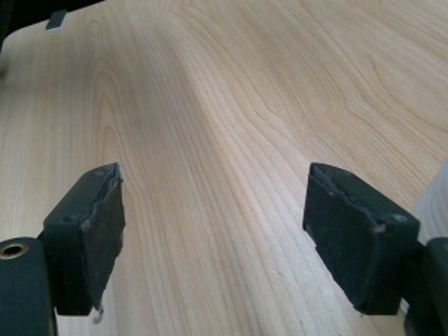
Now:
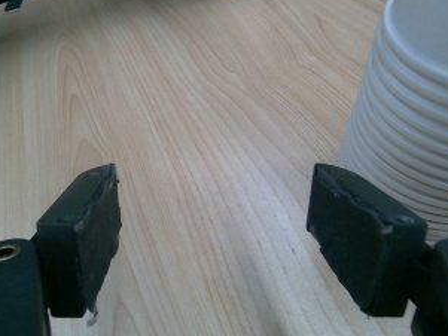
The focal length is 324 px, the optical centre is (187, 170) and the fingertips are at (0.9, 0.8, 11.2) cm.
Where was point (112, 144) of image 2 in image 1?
[145, 187]
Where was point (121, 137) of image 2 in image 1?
[154, 179]
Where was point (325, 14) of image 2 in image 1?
[379, 54]
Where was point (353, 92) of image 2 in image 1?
[412, 150]
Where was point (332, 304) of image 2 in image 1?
out of view
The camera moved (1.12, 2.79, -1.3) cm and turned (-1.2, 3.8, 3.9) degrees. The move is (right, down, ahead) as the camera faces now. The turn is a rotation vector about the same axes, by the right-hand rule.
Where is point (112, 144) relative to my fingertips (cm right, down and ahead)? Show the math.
Same point in image 1: (145, 187)
Lens distortion: small
Without the rotation = (145, 187) rotated by (1.2, -3.8, -3.9) degrees = (124, 184)
Shift in y = 184 - 144 = 40 px
Pixels from centre = 184 - 170 = 14 px
Depth = (focal length * move down - pixels from centre * move ahead) / shift = (324 * 2.79 - 14 * (-1.3)) / 40 = (903.96 - (-18.2)) / 40 = 922.16 / 40 = 23.1 cm
Right of the camera = (x - centre x) * depth / focal length = (112 - 187) * 23.1 / 324 = -5.3 cm
Down from the camera = (y - centre y) * depth / focal length = (144 - 170) * 23.1 / 324 = -1.9 cm
From the fingertips = (right, down, depth) - fingertips = (-5.3, -1.9, 23.1) - (0.9, 0.8, 11.2) = (-6.2, -2.7, 11.9) cm
Between the fingers? no
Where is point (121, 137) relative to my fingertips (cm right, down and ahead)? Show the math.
Same point in image 1: (154, 179)
Lens distortion: small
Without the rotation = (154, 179) rotated by (1.2, -3.8, -3.9) degrees = (133, 175)
Shift in y = 175 - 137 = 38 px
Pixels from centre = 175 - 170 = 5 px
Depth = (focal length * move down - pixels from centre * move ahead) / shift = (324 * 2.79 - 5 * (-1.3)) / 38 = (903.96 - (-6.5)) / 38 = 910.46 / 38 = 24.0 cm
Right of the camera = (x - centre x) * depth / focal length = (121 - 187) * 24.0 / 324 = -4.9 cm
Down from the camera = (y - centre y) * depth / focal length = (137 - 170) * 24.0 / 324 = -2.4 cm
From the fingertips = (right, down, depth) - fingertips = (-4.9, -2.4, 24.0) - (0.9, 0.8, 11.2) = (-5.8, -3.2, 12.8) cm
Between the fingers? no
